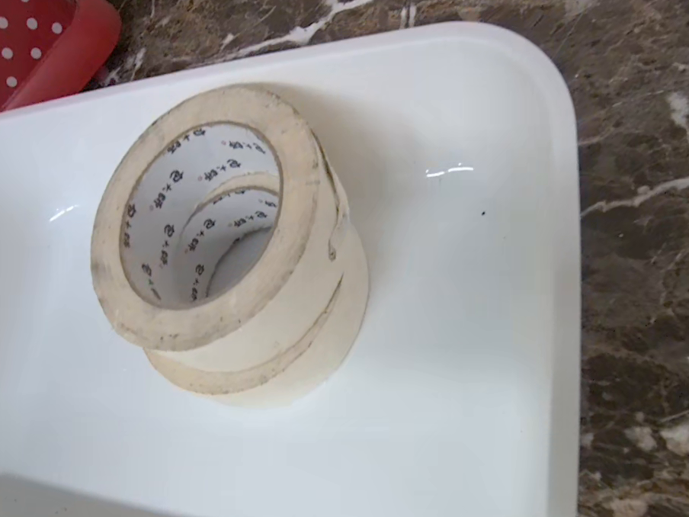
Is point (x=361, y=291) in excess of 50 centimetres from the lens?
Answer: nope
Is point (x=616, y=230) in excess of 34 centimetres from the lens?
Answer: nope
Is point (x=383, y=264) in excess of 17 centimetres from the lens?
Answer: yep
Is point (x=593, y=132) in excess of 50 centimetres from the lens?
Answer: nope
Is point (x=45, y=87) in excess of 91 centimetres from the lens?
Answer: nope
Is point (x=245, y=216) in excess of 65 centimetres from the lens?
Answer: nope
